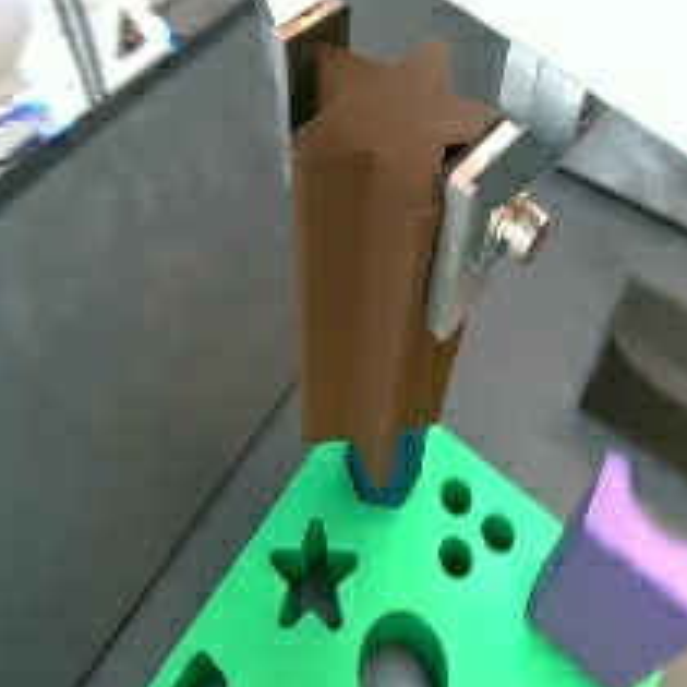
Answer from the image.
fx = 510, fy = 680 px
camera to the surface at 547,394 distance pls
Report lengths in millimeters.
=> about 448 mm
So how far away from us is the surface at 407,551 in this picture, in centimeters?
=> about 33.1 cm
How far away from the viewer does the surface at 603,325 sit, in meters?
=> about 0.485 m
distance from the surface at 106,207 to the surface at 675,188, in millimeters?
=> about 552 mm
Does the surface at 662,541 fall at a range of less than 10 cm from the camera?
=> nope
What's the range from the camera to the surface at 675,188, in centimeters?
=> about 53.7 cm
